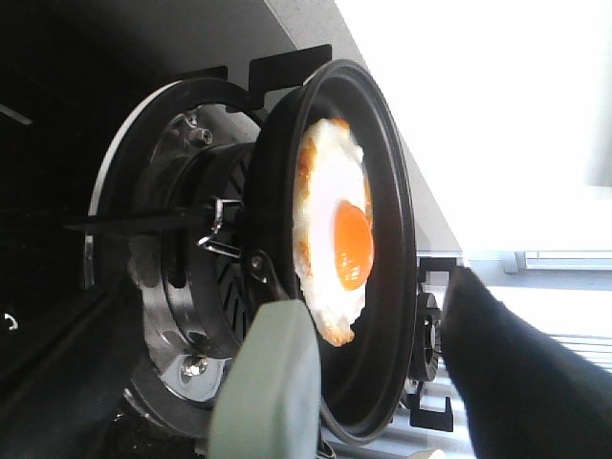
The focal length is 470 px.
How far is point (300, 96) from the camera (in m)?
0.178
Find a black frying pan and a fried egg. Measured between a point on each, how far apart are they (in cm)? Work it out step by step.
Black frying pan: at (387, 316), depth ≈ 27.8 cm
Fried egg: at (335, 240), depth ≈ 22.5 cm
Offset in the image plane ≈ 6.0 cm
Depth offset = 27.8 − 22.5 = 5.3 cm
Straight-line distance = √(offset in the image plane² + depth offset²) = √(6.0² + 5.3²) = 8.0 cm
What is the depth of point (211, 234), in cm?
15.6
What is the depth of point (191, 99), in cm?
23.1
